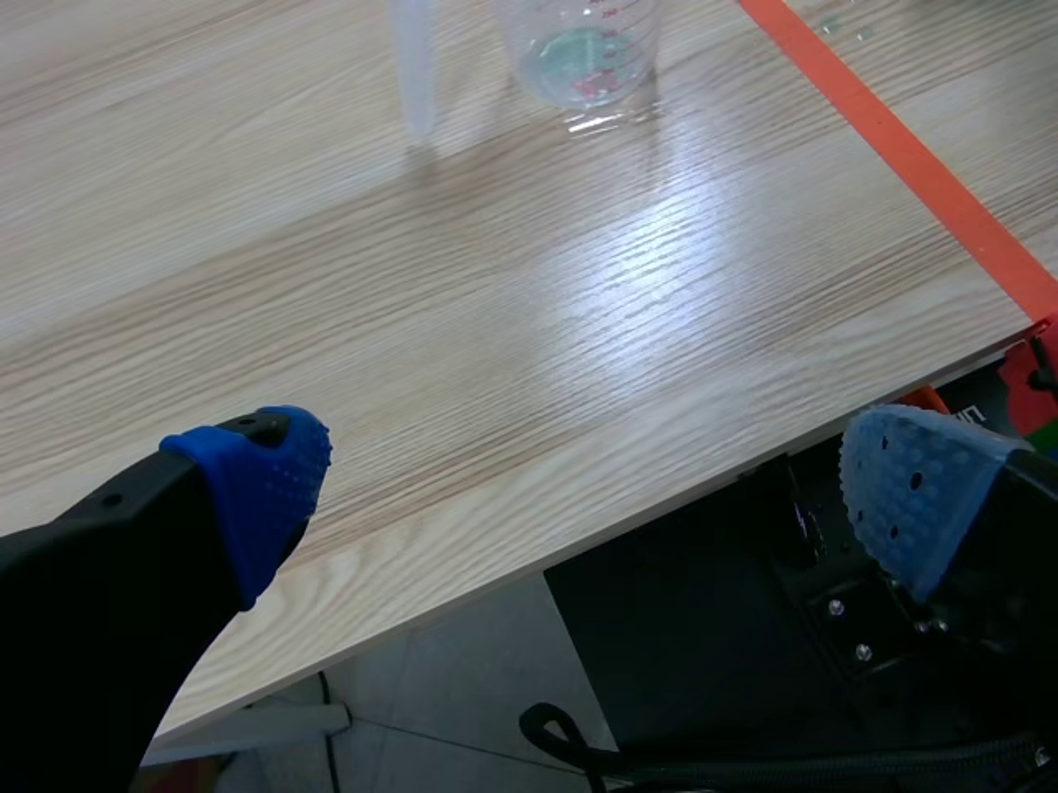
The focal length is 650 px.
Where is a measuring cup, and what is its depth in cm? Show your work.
Location: (582, 53)
Opposite edges: (508, 54), (655, 54)
Size in the image = 655 - 508 = 147 px
Physical size: about 7.1 cm
Depth = focal length * physical size / size in the image = 650 * 7.1 / 147 = 31.4 cm
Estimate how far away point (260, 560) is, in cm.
9.3
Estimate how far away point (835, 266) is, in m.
0.273
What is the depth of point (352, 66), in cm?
35.8
